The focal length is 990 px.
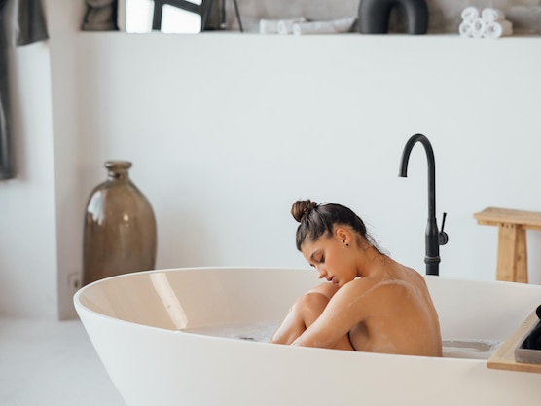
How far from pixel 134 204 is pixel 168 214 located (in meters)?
0.27

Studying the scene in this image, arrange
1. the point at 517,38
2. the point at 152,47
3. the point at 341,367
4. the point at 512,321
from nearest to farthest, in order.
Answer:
the point at 341,367
the point at 512,321
the point at 517,38
the point at 152,47

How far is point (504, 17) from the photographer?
4072 millimetres

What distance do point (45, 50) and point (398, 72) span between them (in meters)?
1.64

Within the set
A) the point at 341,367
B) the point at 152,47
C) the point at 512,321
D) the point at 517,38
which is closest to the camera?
the point at 341,367

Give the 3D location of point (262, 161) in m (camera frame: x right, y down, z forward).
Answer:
(-0.04, -0.19, 4.46)

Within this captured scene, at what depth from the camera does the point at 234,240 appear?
4.60 m

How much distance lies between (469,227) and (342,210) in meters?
1.54

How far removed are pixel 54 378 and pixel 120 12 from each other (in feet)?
6.01

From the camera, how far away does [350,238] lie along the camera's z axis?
266 cm

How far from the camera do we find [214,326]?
356 cm

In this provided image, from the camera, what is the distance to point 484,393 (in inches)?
96.1

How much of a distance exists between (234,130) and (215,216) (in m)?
0.42

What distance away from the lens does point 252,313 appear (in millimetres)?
3610

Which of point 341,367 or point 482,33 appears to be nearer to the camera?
point 341,367

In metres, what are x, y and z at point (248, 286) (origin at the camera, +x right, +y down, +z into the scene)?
(-0.08, 0.30, 3.60)

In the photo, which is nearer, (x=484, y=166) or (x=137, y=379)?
(x=137, y=379)

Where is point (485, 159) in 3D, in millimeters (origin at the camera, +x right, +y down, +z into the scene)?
(873, -178, 4018)

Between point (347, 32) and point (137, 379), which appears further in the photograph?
point (347, 32)

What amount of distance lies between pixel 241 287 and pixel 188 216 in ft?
3.80

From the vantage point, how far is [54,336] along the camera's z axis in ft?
15.0

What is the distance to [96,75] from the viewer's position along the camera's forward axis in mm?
4755

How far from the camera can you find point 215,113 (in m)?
4.53
